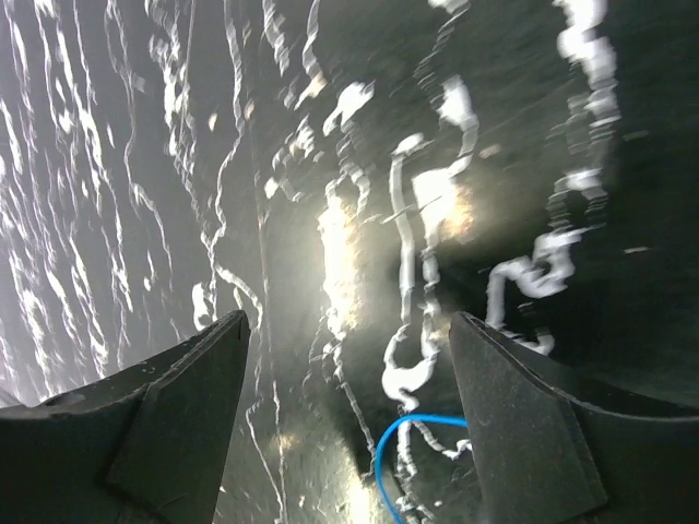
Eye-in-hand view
the point at (x=96, y=332) depth estimate	13.4 inches
proximity winner the point at (x=534, y=483) vs the point at (x=348, y=218)	the point at (x=534, y=483)
proximity winner the point at (x=446, y=393) vs the point at (x=244, y=265)	the point at (x=446, y=393)
the point at (x=59, y=333) rearward offset from the point at (x=275, y=341)	7.0 inches
